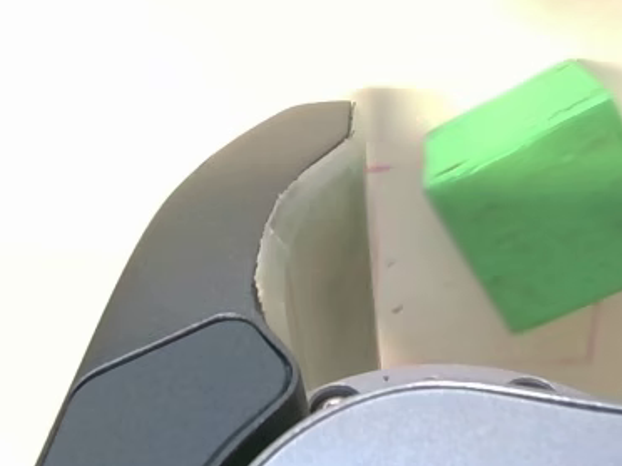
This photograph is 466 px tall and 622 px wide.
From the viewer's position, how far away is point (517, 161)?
12.0 cm

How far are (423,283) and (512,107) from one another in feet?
0.198

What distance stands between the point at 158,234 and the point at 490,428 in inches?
2.02

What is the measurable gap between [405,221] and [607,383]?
0.075 m

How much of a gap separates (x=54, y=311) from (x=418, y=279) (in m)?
0.110

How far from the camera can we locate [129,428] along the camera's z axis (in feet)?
0.221

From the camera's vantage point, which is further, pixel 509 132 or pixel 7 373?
pixel 7 373

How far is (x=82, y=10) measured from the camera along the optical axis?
0.538ft

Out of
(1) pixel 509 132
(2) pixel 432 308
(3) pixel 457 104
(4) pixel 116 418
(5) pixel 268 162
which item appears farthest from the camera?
(2) pixel 432 308

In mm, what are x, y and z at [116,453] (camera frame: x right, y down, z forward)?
(-18, 21, 66)

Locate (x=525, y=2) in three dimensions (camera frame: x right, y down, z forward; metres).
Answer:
(0.050, -0.053, 0.144)

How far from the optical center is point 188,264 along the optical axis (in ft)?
0.275

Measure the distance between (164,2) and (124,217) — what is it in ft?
0.201

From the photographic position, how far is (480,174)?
0.122m

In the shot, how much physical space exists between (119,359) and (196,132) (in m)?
0.106

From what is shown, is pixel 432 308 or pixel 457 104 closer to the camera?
pixel 457 104

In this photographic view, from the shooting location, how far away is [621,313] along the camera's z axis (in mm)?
173

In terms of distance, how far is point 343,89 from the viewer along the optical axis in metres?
0.160

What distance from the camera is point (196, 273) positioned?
82 mm

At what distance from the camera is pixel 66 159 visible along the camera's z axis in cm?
18.2

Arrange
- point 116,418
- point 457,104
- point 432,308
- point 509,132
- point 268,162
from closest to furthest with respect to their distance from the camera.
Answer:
point 116,418 < point 268,162 < point 509,132 < point 457,104 < point 432,308

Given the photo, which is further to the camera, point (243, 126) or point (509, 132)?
point (243, 126)

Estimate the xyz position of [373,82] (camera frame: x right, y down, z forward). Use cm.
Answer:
(1.6, -3.7, 15.8)
